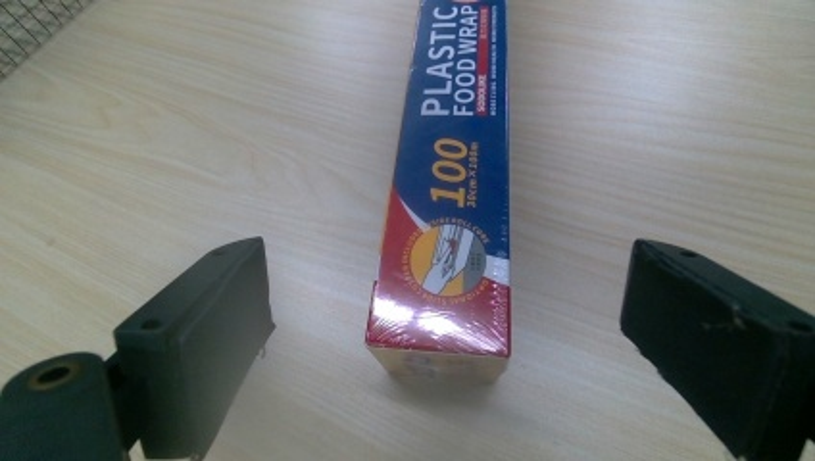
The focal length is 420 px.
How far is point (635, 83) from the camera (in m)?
0.263
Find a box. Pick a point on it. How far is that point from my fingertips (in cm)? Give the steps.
Where the fingertips would meet: pixel (439, 262), depth ≈ 11.2 cm
Box: pixel (437, 335), depth ≈ 14.8 cm
Forward = object depth − fingertip depth = 14.8 − 11.2 = 3.6 cm
Right of the fingertips ≈ 0.2 cm
Down from the fingertips ≈ 2.8 cm
Straight-line distance = √(forward² + right² + down²) = √(3.6² + 0.2² + 2.8²) = 4.6 cm
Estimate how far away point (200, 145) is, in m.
0.276
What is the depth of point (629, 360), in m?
0.186
